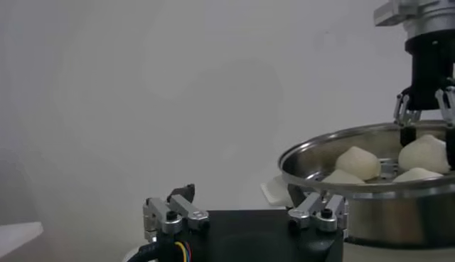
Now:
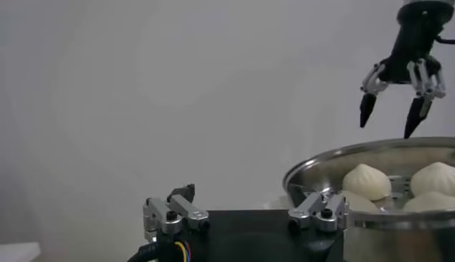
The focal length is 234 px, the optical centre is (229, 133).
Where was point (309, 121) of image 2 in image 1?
[304, 107]
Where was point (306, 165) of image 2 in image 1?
[301, 148]
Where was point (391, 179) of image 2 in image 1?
[381, 162]
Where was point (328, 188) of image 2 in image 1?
[322, 170]
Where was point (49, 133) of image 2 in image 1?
[46, 118]
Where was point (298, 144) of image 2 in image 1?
[293, 130]
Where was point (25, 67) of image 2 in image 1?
[19, 51]
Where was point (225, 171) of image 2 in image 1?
[221, 157]
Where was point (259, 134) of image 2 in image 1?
[255, 120]
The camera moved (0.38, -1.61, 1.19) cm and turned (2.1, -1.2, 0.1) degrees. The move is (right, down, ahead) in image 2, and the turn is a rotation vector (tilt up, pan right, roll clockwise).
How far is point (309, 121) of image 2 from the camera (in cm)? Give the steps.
In image 1: (304, 107)
Lens distortion: small
With the camera's turn undone = (304, 107) rotated by (-2.1, 1.2, -0.1) degrees = (309, 115)
Disparity in y = 115 − 121 = -6 px, too small to triangulate
Estimated depth ≈ 66.4 cm
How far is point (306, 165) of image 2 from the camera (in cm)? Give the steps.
In image 1: (301, 148)
Lens distortion: small
With the camera's turn undone = (301, 148) rotated by (-2.1, 1.2, -0.1) degrees = (307, 157)
Disparity in y = 157 − 165 = -8 px, too small to triangulate
Estimated depth ≈ 45.4 cm
